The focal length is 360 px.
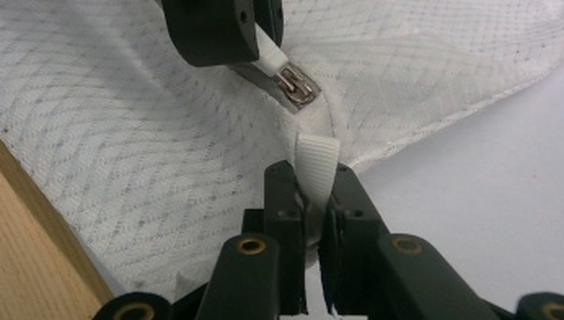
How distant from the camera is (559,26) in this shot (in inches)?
8.95

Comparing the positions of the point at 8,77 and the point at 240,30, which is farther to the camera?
the point at 8,77

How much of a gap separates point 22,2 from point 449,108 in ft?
0.63

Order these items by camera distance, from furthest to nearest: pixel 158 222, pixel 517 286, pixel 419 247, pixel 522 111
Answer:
pixel 522 111 > pixel 517 286 > pixel 158 222 > pixel 419 247

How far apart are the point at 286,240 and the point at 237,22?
0.05 m

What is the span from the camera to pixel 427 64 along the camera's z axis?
0.18m

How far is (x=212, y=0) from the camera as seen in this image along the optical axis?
8.6cm

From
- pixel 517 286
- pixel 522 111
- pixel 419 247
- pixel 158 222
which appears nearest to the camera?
pixel 419 247

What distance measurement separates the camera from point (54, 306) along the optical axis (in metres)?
0.12

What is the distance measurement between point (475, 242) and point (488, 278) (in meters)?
0.02

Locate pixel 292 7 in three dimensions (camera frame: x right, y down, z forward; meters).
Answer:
(0.005, -0.074, 0.174)

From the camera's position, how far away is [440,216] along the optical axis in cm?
15.8

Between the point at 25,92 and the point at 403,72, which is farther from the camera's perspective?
the point at 403,72

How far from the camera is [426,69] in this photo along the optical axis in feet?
0.58

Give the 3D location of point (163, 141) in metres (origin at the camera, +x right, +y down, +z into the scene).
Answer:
(-0.044, -0.007, 0.131)

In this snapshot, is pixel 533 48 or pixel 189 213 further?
pixel 533 48

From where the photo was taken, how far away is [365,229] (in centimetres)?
7.2

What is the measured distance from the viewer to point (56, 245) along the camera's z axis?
12.7cm

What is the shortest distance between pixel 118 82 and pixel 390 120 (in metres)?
0.12

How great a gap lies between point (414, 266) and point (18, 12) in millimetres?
164

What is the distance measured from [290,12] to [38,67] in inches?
4.36

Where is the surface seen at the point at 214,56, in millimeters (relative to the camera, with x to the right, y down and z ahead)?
(-19, -28, 97)

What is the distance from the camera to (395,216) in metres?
0.15
